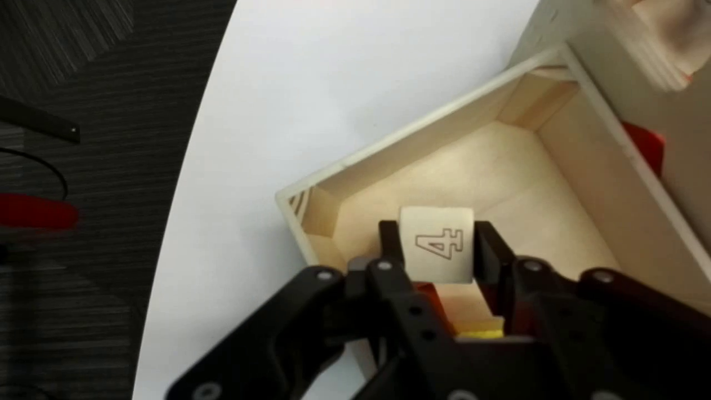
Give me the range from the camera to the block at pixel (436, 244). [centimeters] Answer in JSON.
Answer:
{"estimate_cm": 16.0}
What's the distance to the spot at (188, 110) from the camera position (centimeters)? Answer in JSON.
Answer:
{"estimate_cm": 106.2}
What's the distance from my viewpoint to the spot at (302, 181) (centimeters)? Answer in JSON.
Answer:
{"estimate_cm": 16.5}
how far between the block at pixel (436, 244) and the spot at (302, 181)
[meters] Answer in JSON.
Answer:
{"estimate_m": 0.059}
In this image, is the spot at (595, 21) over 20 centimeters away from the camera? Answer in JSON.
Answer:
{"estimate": false}
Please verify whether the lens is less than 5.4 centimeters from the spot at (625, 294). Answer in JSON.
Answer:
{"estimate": false}
